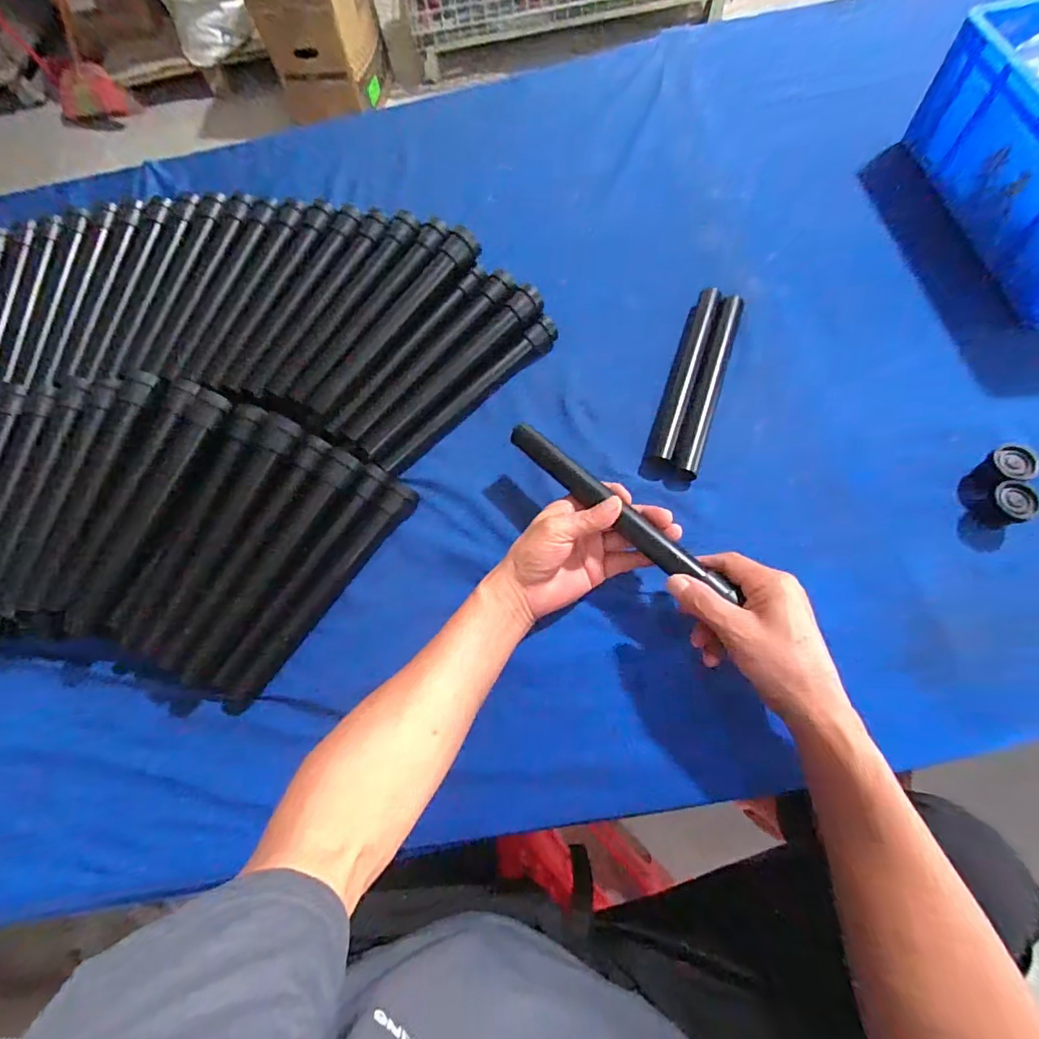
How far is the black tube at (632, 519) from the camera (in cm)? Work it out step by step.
Opposite edges: (513, 428), (737, 605)
Physical size ~ 24.4 cm
Size in the image = sqrt((737 - 513)**2 + (605 - 428)**2) = 285 px
Focal length ~ 500 px
Distance = focal length * physical size / size in the image = 500 * 24.4 / 285 = 42.8 cm
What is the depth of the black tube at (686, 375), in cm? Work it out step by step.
Opposite edges: (710, 287), (654, 464)
Physical size ~ 19.7 cm
Size in the image = sqrt((710 - 654)**2 + (464 - 287)**2) = 186 px
Distance = focal length * physical size / size in the image = 500 * 19.7 / 186 = 53.0 cm
